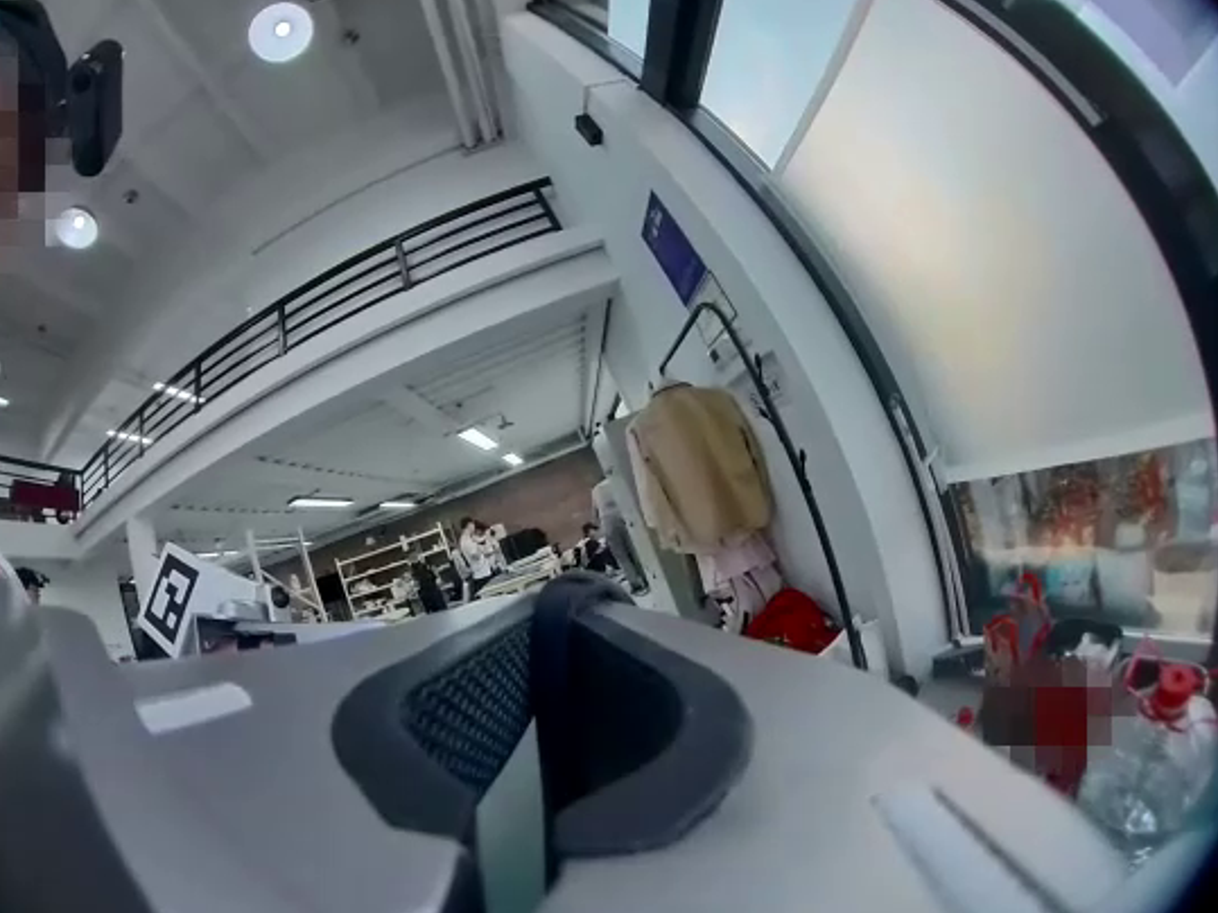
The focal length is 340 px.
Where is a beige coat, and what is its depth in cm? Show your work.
Location: (699, 471)
Endpoints: (678, 384), (718, 547)
Apparent size = sqrt((718 - 678)^2 + (547 - 384)^2) = 168 px
Real size ≈ 76.7 cm
Depth = focal length * real size / apparent size = 340 * 76.7 / 168 = 155.2 cm
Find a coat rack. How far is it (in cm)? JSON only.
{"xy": [821, 527], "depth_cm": 81.3}
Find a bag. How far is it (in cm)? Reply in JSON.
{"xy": [789, 620], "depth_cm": 113.0}
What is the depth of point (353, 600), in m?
5.737
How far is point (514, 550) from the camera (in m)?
5.745
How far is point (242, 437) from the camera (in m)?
2.217
